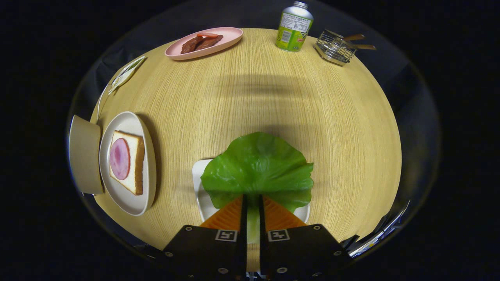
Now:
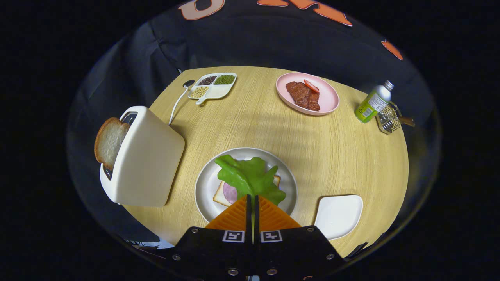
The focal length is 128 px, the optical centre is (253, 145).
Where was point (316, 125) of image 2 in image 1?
[203, 64]
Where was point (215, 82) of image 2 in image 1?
[127, 70]
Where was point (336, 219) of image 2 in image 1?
hidden
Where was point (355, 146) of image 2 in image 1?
[269, 74]
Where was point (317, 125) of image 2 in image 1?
[204, 65]
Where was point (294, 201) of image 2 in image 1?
[152, 169]
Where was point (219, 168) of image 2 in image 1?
[110, 144]
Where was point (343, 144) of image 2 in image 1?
[243, 74]
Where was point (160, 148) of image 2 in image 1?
out of view
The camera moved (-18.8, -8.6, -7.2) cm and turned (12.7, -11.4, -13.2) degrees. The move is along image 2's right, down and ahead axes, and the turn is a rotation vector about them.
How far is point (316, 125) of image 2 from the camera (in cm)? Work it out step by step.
Match in image 1: (203, 64)
Lens distortion: too large to triangulate
Depth ≈ 31.3 cm
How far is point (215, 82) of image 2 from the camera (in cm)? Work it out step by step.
Match in image 1: (127, 70)
Lens distortion: too large to triangulate
Depth ≈ 40.5 cm
